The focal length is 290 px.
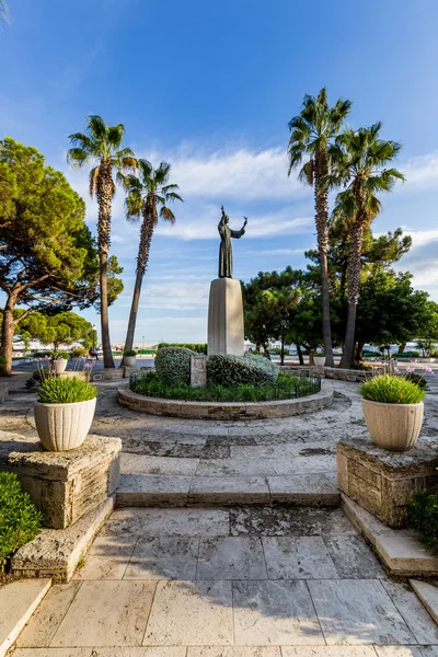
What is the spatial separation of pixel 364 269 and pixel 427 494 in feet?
72.2

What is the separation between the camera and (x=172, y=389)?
870cm

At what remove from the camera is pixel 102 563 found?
8.39 ft

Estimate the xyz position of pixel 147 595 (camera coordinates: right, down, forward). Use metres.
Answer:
(-0.54, 2.00, 2.21)

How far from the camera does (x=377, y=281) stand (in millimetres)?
20734

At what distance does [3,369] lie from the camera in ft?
54.6

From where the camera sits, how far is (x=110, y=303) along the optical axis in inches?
893

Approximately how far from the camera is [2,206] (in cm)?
1339

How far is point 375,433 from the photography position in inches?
129

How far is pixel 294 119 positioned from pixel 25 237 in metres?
16.2

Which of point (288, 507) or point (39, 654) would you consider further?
point (288, 507)

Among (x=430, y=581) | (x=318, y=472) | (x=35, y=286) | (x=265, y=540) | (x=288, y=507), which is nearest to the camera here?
(x=430, y=581)

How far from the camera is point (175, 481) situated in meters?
3.74

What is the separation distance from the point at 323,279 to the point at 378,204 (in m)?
4.73

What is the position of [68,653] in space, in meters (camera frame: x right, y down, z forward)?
(-0.92, 1.98, 1.79)

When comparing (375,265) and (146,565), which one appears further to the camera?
(375,265)

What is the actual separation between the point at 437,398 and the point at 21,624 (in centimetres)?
1255

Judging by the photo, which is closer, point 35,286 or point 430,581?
point 430,581

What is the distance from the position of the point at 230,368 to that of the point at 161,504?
614cm

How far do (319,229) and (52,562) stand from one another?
18231 mm

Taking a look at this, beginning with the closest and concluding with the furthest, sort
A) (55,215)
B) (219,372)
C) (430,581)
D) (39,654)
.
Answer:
(39,654) → (430,581) → (219,372) → (55,215)

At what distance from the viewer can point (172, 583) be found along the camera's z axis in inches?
91.5

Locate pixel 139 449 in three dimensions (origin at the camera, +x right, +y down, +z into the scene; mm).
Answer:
(-1386, 2112, 5145)
